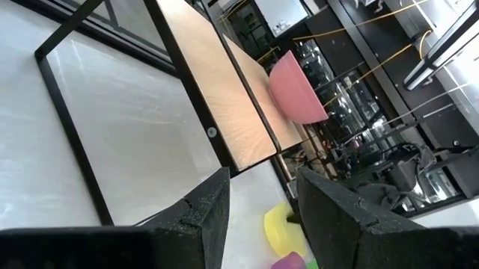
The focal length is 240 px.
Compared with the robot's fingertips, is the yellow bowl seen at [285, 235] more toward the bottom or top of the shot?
The yellow bowl seen at [285, 235] is nearer the bottom of the shot than the robot's fingertips.
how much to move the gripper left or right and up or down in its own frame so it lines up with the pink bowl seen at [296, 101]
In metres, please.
To line the gripper up with the pink bowl seen at [296, 101] in its own frame, it should move 0.083 m to the right and 0.028 m down.
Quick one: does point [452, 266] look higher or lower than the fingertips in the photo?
In the photo, point [452, 266] appears lower than the fingertips.
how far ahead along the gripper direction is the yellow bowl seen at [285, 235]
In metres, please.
0.308 m from the fingertips.
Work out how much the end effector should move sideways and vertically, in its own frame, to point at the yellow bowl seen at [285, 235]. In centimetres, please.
The gripper should go 8.0 cm to the right and 31.1 cm down.
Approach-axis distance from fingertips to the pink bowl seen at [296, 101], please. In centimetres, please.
About 31.4 cm along the axis.
